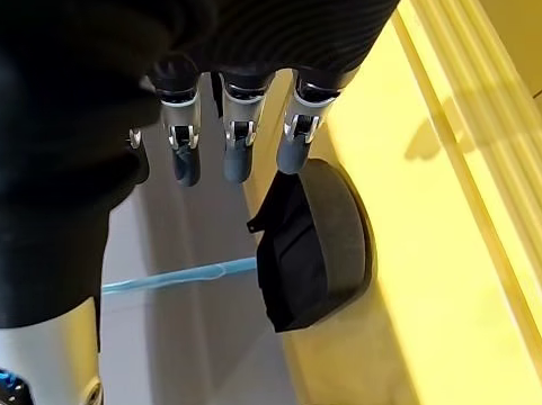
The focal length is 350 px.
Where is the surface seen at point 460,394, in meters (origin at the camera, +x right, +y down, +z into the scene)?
(0.119, 0.122, 0.233)

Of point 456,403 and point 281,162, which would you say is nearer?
point 281,162

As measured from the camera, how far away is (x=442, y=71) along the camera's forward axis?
23.4cm

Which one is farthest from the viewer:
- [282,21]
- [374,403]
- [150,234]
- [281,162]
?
[150,234]

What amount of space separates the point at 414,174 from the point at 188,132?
15.7cm

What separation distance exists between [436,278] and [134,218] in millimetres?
605

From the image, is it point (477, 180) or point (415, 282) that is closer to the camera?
point (477, 180)

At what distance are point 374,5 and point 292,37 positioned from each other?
0.018 metres

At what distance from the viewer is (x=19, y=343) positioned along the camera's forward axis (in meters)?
0.056

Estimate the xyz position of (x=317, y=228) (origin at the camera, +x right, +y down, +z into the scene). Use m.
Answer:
(0.036, 0.021, 0.286)

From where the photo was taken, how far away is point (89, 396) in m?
0.070

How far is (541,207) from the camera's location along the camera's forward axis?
208 mm

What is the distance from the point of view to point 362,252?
292mm

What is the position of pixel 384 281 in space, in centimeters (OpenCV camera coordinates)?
(8.9, 6.4, 29.3)

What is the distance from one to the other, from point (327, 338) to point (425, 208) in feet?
0.730

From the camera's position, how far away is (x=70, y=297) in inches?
2.28

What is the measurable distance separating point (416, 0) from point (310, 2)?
0.203m

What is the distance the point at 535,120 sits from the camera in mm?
226

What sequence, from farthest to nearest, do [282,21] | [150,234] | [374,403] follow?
1. [150,234]
2. [374,403]
3. [282,21]

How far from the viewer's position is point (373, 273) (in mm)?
307

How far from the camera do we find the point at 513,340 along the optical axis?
199 millimetres

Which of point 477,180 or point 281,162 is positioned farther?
point 477,180

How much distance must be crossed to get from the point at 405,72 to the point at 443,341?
0.176 meters
